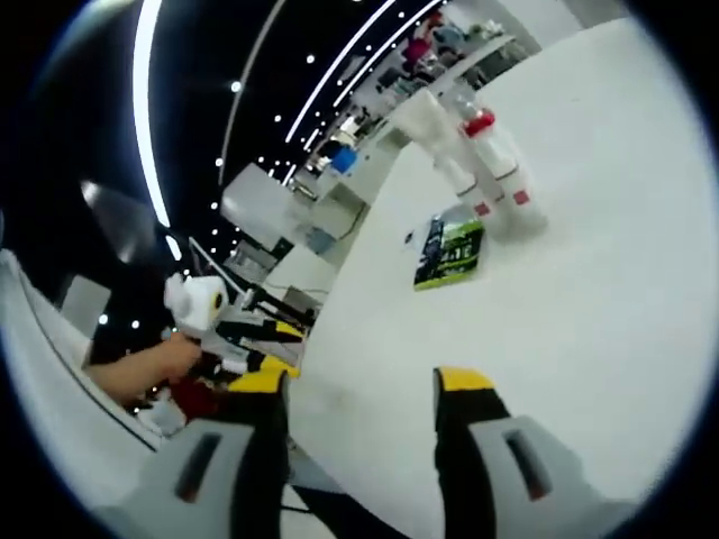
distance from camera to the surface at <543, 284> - 168mm
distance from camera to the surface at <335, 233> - 3886mm
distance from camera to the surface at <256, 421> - 63mm
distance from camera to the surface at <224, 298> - 263mm
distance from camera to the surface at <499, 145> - 169mm
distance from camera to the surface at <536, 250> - 192mm
